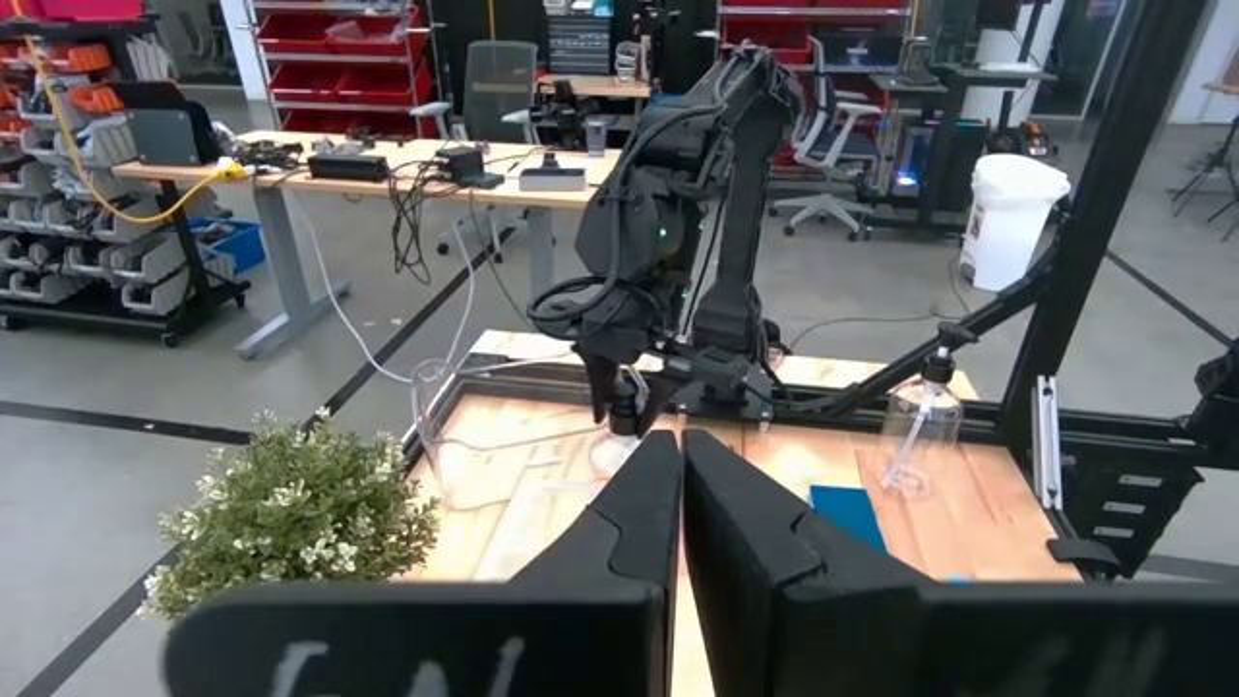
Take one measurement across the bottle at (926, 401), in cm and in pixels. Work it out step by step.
Physical size ≈ 20.0 cm
Edge pixels: (906, 494), (944, 324)
Size in the image = √((944 − 906)² + (494 − 324)²) = 174 px
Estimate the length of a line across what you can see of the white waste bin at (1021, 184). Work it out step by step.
Physical size ≈ 64.0 cm
Edge pixels: (970, 281), (1031, 160)
Size in the image = √((1031 − 970)² + (281 − 160)²) = 136 px
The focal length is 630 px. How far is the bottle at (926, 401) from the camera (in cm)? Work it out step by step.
Distance = focal length × physical size / size in the image = 630 × 20.0 / 174 = 72.4 cm
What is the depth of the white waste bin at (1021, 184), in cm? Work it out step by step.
Distance = focal length × physical size / size in the image = 630 × 64.0 / 136 = 296.5 cm
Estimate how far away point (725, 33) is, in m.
4.059
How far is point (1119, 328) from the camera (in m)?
2.903
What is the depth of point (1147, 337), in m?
2.831
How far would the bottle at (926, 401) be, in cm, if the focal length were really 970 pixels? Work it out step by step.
Distance = focal length × physical size / size in the image = 970 × 20.0 / 174 = 111.5 cm
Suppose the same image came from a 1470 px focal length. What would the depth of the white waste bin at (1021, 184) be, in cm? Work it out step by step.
Distance = focal length × physical size / size in the image = 1470 × 64.0 / 136 = 691.8 cm
